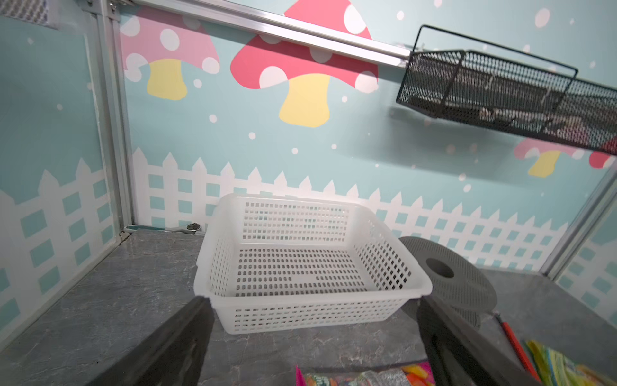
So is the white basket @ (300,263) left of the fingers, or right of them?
left
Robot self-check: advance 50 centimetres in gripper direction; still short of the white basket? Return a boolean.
false
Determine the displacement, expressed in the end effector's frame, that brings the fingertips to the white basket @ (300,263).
left 2.4 centimetres, down 27.0 centimetres and forward 29.4 centimetres
